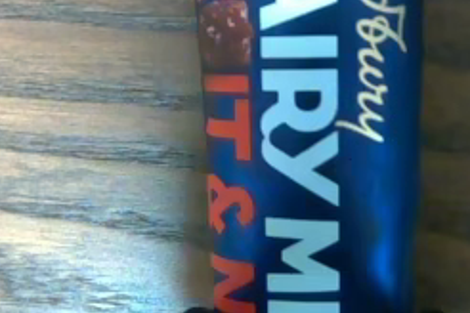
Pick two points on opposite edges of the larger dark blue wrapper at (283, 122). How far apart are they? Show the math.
Real size ≈ 2.8 cm
Endpoints: (207, 122), (417, 122)
Size in the image = 417 - 207 = 210 px
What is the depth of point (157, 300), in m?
0.105
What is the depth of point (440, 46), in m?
0.096
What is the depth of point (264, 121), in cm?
7.9
